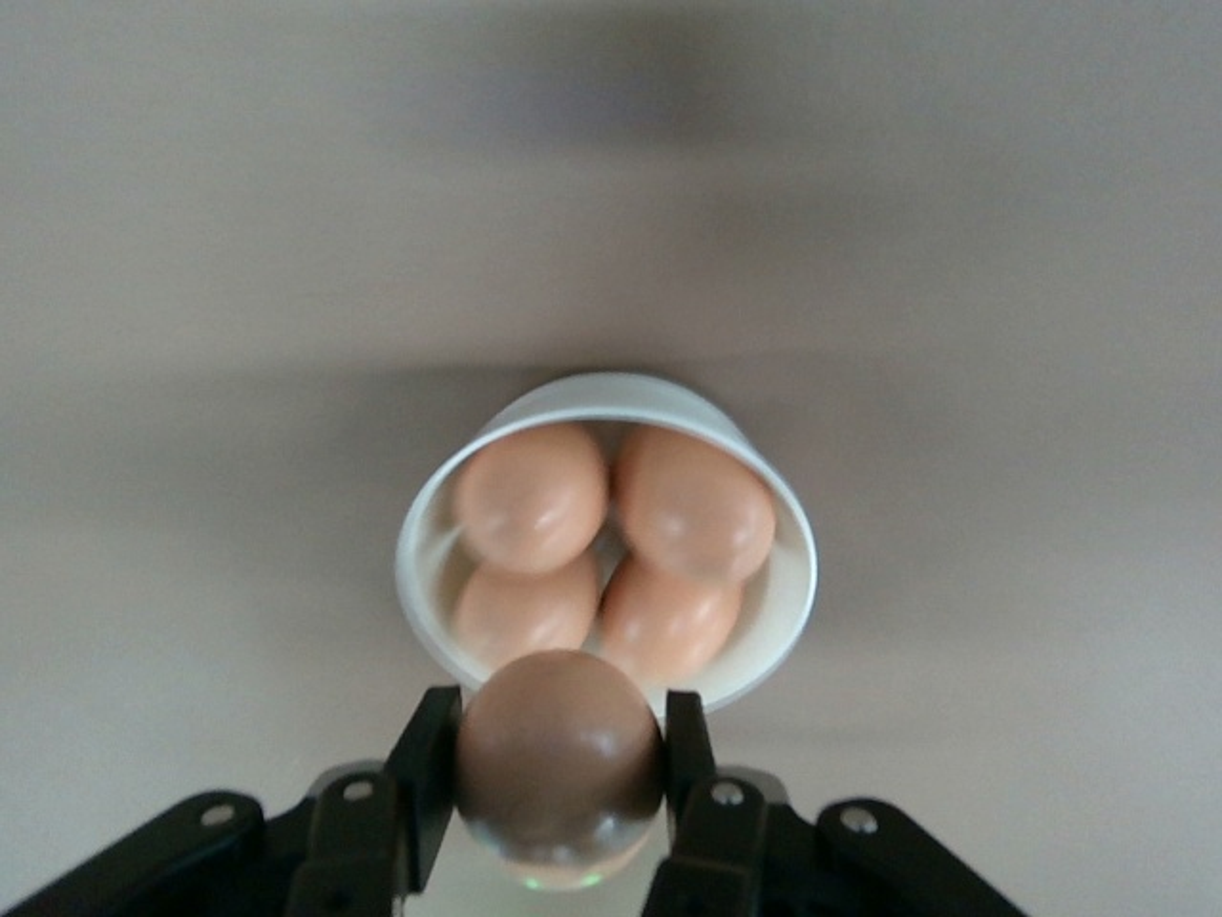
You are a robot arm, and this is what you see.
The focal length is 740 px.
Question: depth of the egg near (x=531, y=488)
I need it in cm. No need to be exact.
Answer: 19 cm or so.

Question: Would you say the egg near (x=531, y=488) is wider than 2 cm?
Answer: yes

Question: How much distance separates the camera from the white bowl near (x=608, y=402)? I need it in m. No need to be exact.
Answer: Looks like 0.20 m.

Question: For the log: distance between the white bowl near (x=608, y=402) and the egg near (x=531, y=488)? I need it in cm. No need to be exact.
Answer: 3 cm or so.

